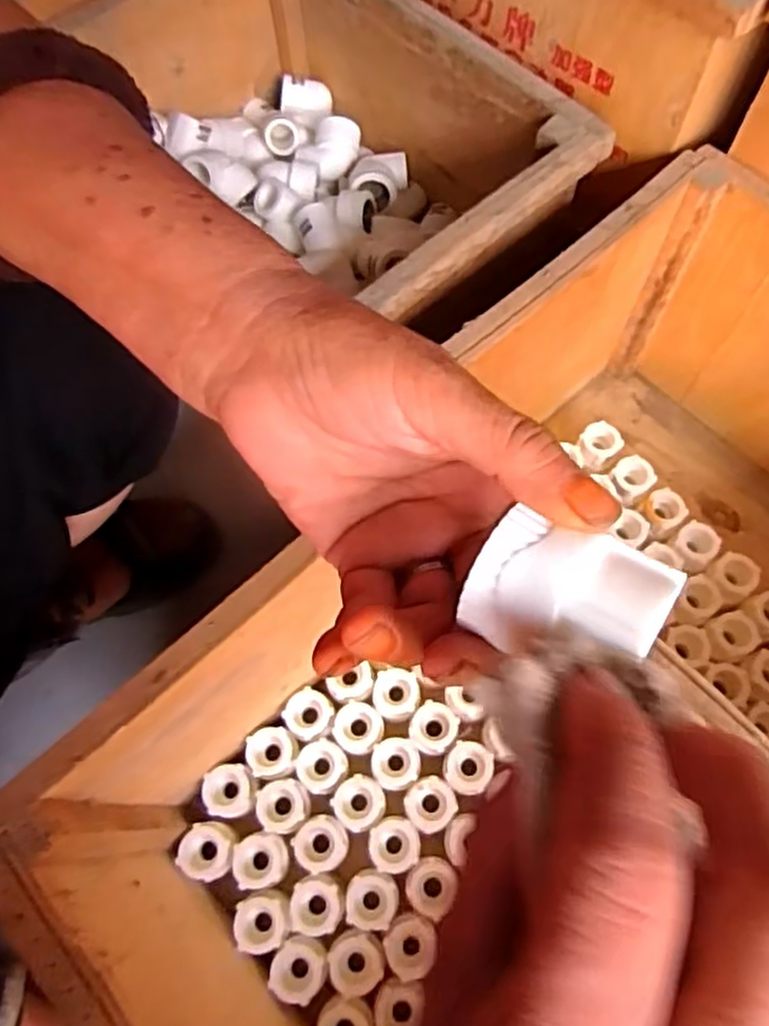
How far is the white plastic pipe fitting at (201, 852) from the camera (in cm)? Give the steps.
Endpoints: (204, 822), (205, 883)
True size: about 4.6 cm
Size in pixels = sqrt((205 - 204)^2 + (883 - 822)^2) = 61 px
Focal length: about 710 px
Depth = focal length * true size / size in pixels = 710 * 4.6 / 61 = 53.5 cm
